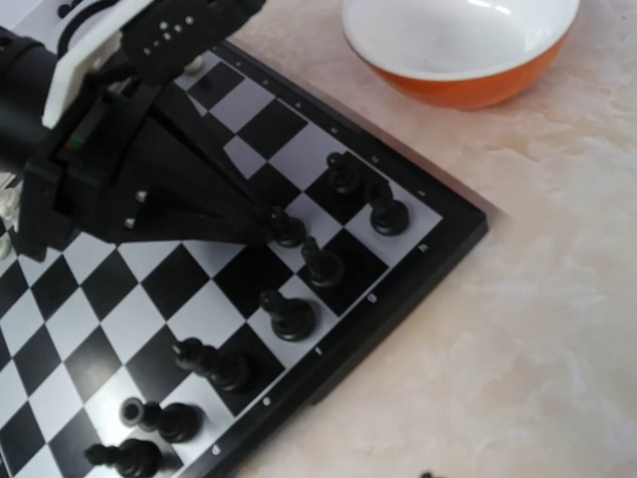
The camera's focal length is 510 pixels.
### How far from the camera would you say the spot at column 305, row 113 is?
~0.278 meters.

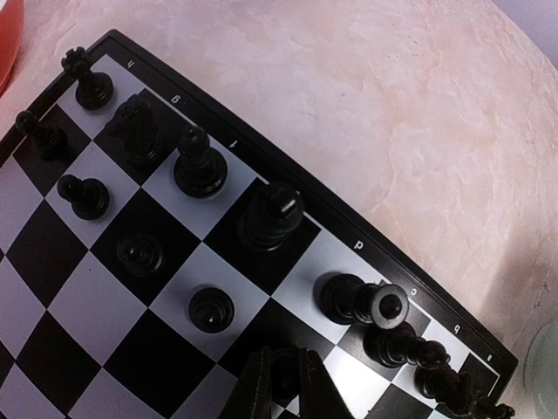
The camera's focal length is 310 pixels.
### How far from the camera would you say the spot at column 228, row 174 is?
~0.114 meters.

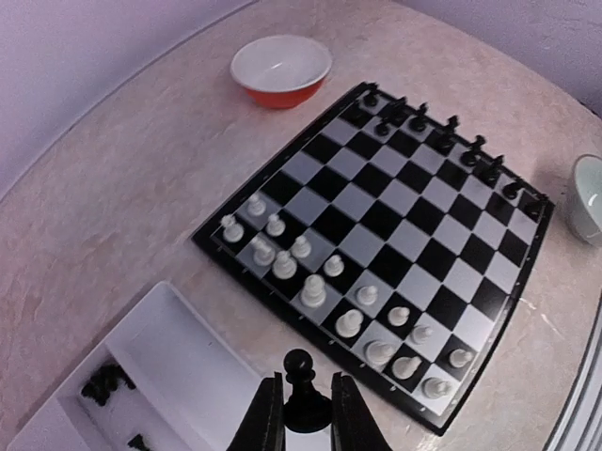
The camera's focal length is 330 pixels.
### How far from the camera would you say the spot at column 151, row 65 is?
~0.451 meters.

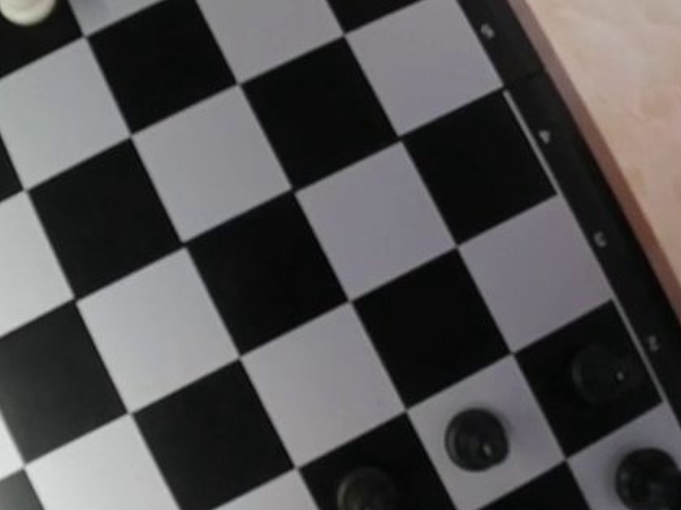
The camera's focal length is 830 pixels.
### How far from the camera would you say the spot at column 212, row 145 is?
~0.215 meters.

